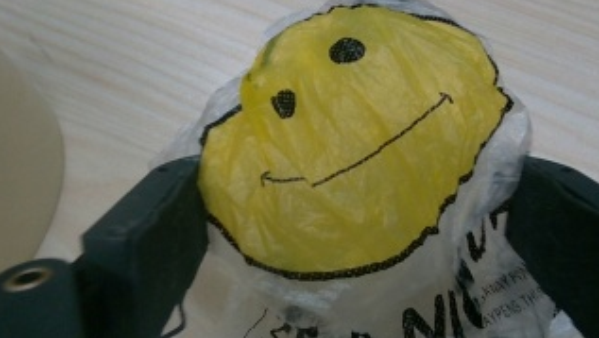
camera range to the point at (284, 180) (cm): 8.0
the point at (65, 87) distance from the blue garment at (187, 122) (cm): Blue garment not found
